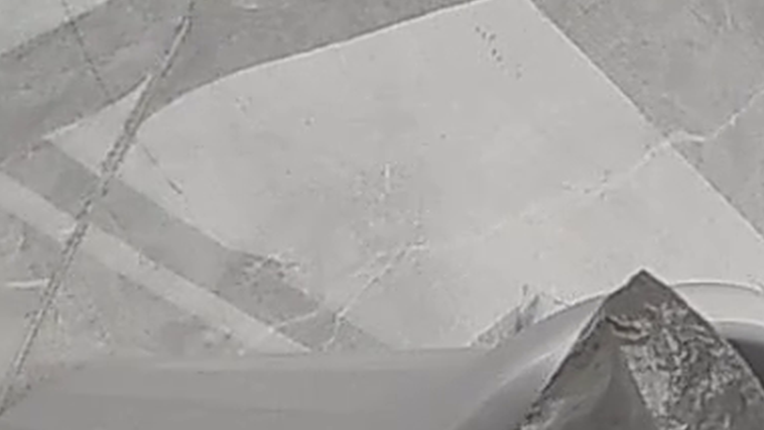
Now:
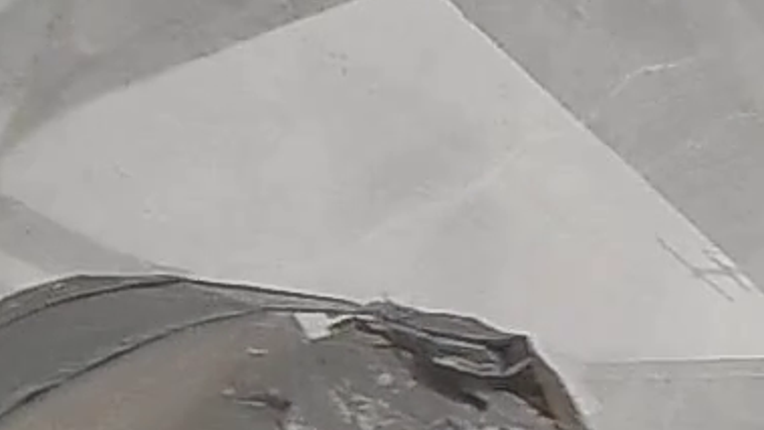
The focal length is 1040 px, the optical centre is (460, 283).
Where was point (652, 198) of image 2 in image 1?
out of view
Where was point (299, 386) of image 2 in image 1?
moved
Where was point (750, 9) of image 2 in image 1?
out of view
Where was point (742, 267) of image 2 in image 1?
out of view
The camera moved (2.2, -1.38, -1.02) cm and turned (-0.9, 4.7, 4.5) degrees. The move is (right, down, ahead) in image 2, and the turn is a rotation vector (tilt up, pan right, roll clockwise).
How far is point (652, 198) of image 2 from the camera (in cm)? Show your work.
Match in image 1: out of view, so can't triangulate
Estimated depth ≈ 67.3 cm
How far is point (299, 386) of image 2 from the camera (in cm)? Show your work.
Match in image 1: it moved, so can't triangulate
Estimated depth ≈ 15.5 cm
